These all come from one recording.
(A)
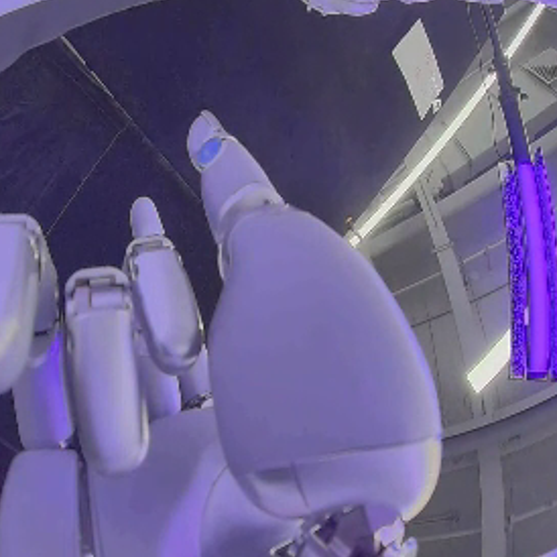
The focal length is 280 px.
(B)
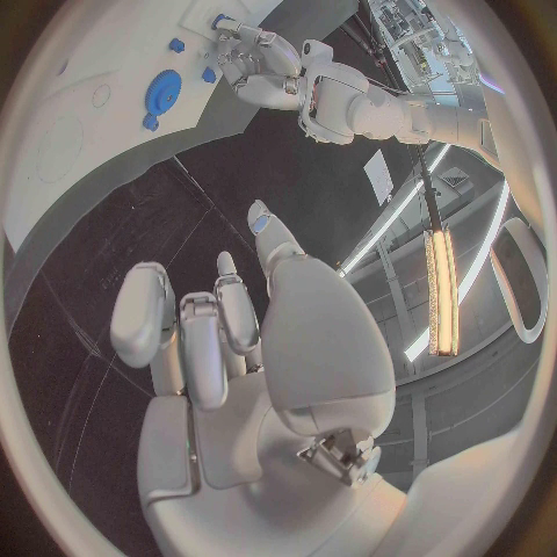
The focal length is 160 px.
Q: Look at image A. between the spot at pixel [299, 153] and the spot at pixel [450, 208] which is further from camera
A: The spot at pixel [450, 208].
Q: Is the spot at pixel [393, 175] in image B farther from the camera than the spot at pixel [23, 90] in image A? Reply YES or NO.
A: YES.
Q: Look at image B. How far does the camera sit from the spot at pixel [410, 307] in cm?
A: 212.2cm.
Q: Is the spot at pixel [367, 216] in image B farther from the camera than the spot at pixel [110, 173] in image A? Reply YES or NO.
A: YES.
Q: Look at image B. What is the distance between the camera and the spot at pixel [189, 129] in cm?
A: 27.4cm.
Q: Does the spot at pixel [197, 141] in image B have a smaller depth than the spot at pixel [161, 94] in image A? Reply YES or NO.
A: YES.
